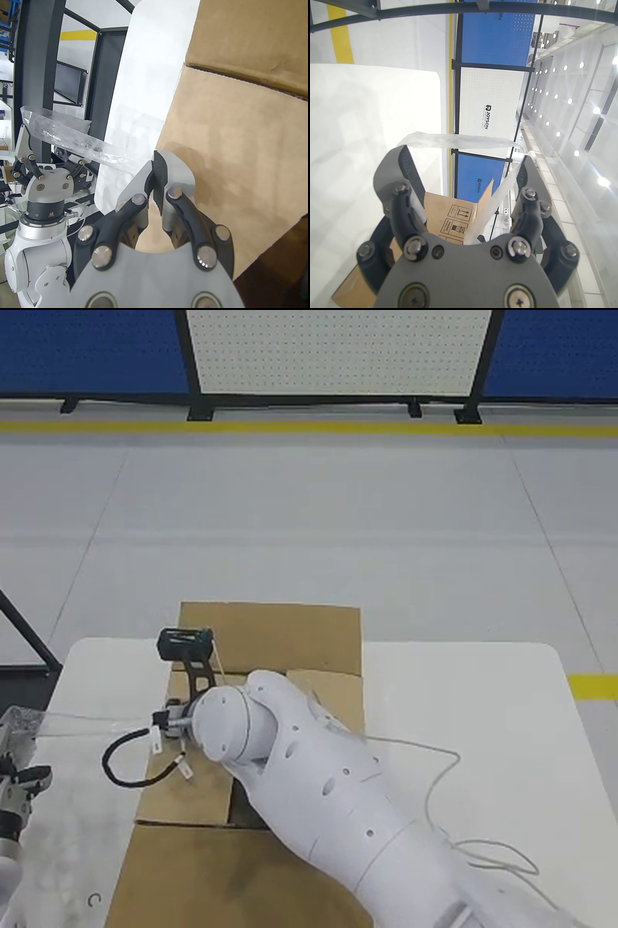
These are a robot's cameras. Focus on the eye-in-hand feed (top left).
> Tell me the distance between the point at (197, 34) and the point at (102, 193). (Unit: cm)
46.8
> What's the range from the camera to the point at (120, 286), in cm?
4.8
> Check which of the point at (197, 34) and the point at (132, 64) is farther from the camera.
point at (132, 64)
